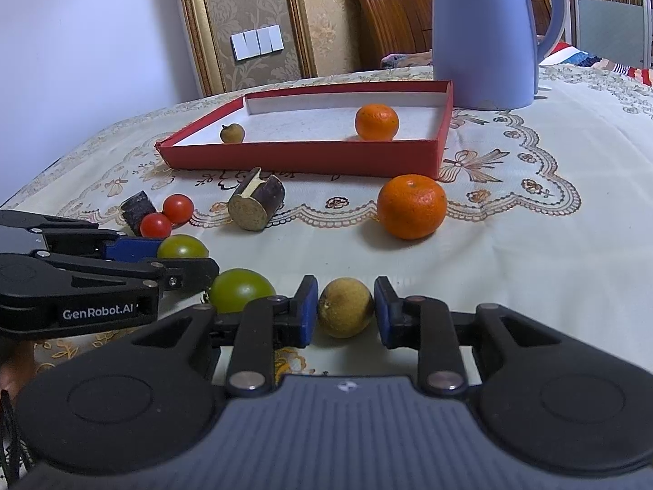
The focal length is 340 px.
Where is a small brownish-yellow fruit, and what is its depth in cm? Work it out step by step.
Pixel: (346, 301)
Opposite edges: (345, 277), (345, 338)
Size in pixels = 338 - 277 = 61 px
Physical size ≈ 2.5 cm
Depth = focal length * physical size / size in pixels = 340 * 2.5 / 61 = 13.9 cm
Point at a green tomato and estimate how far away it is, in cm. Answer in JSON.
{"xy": [178, 246], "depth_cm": 19.5}
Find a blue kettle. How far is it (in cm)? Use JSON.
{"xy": [485, 47], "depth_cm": 37.0}
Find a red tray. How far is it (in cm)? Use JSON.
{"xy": [296, 129], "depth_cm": 41.8}
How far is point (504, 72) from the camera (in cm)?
37.9
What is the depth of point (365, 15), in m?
1.177
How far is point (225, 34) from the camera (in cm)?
96.1
